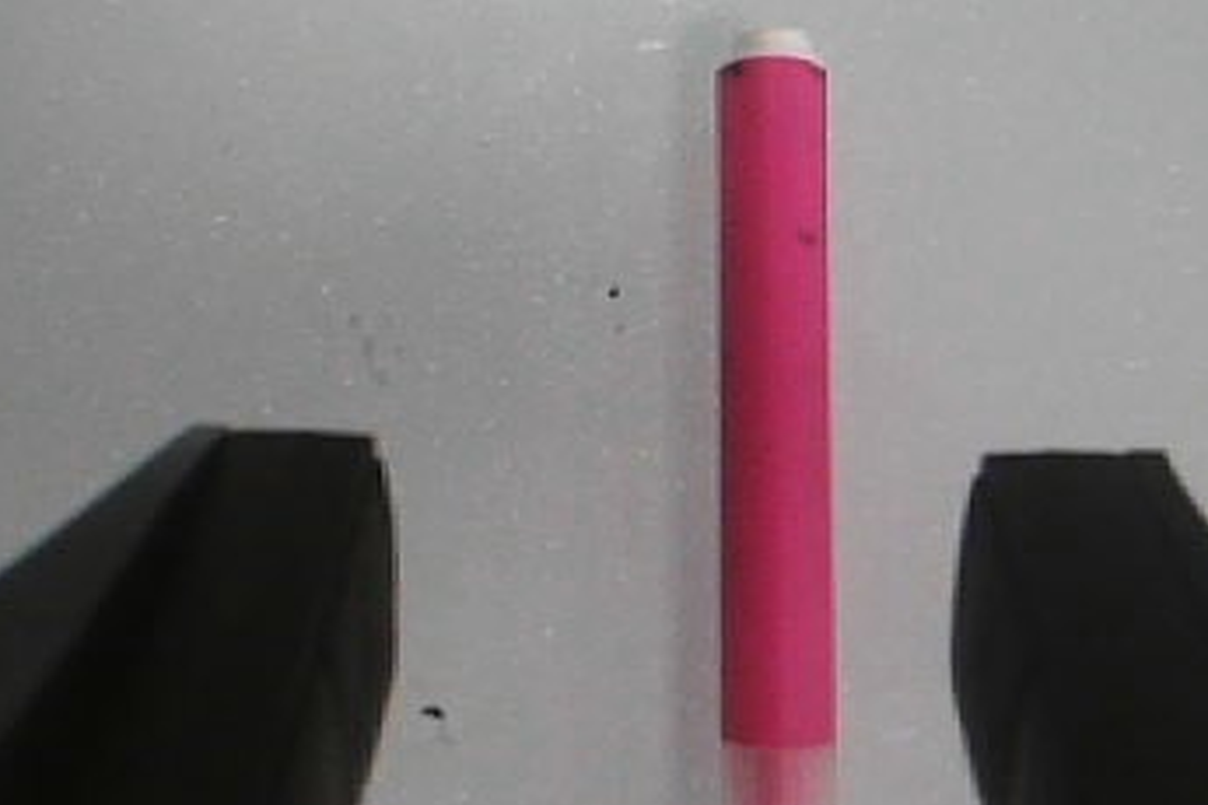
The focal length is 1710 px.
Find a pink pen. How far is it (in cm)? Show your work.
Location: (775, 439)
Edge pixels: (721, 555), (830, 554)
Size in the image = sqrt((830 - 721)^2 + (555 - 554)^2) = 109 px
Real size ≈ 1.5 cm
Distance = focal length * real size / size in the image = 1710 * 1.5 / 109 = 23.5 cm
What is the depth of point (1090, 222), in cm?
25.1
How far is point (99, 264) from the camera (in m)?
0.252
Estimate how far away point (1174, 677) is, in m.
0.090
